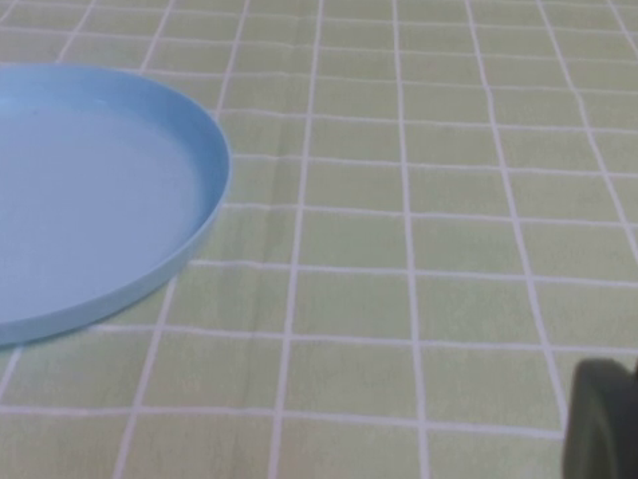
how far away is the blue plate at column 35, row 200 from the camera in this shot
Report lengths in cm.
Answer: 37.3 cm
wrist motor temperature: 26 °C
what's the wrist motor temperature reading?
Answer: 26 °c
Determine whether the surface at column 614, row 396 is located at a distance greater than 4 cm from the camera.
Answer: yes
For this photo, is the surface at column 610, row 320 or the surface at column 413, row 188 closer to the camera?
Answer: the surface at column 610, row 320
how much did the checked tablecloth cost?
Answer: can't tell from a photo
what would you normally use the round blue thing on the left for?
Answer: it's normally used for holding or serving food.
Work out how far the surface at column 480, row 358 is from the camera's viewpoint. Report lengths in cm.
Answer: 31.2 cm
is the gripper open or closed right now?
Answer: can't tell from this view
